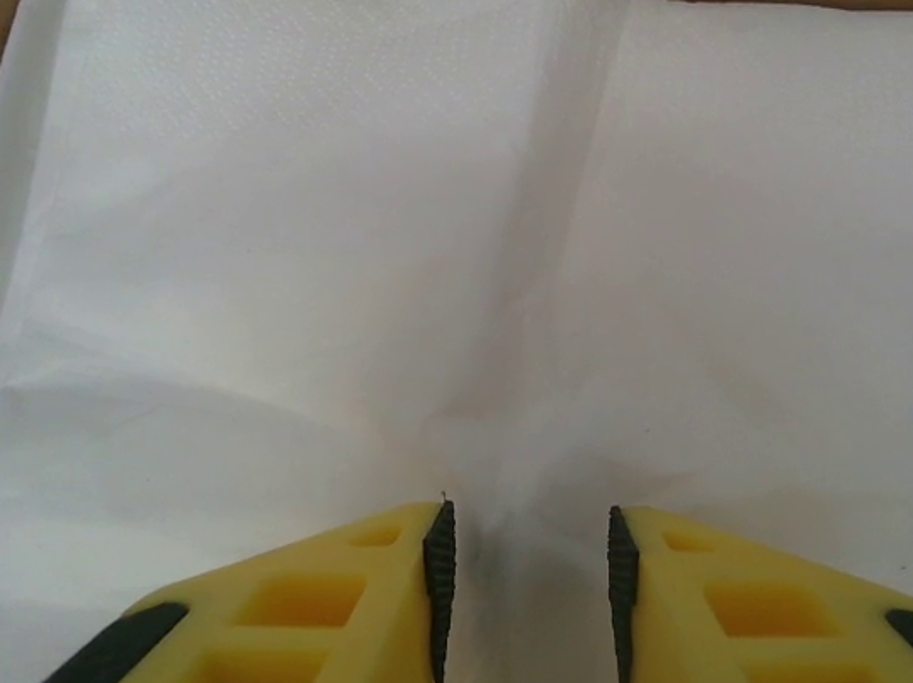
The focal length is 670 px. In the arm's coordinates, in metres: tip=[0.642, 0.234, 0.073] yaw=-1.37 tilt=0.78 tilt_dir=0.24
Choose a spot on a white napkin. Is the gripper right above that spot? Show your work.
White napkin: at (521, 237)
Going straight down, the gripper lands at: (533, 535)
Gap right in the picture ~ -0.002 m
Gap up in the picture ~ 0.045 m
Picture right, in the arm's axes = (cos(yaw), sin(yaw)) = (cos(-1.37), sin(-1.37)) = (0.199, -0.980)
Picture up, in the arm's axes = (-sin(yaw), cos(yaw)) = (0.980, 0.199)
Move = gap right * picture right + gap up * picture up = -0.002 * (0.199, -0.980) + 0.045 * (0.980, 0.199) = (0.044, 0.011) m
New position = tip + move = (0.642, 0.234) + (0.044, 0.011) = (0.686, 0.245) m
Distance to move = sqrt(0.044**2 + 0.011**2) = 0.045 m
Lined up (within 0.02 m)? 0.045 >= 0.02, so no
